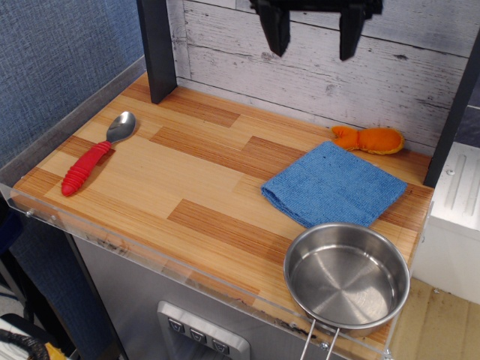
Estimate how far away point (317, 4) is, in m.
0.340
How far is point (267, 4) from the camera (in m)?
0.345
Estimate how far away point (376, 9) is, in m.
0.328
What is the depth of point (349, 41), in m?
0.347
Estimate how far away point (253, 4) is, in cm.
36.0
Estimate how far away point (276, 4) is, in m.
0.347
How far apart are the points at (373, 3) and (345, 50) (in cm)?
4.1
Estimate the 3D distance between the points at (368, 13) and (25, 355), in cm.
31.6
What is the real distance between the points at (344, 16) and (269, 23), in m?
0.059
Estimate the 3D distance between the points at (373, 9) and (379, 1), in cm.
0.7
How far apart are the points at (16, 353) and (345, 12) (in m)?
0.305
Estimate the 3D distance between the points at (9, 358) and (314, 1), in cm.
30.8
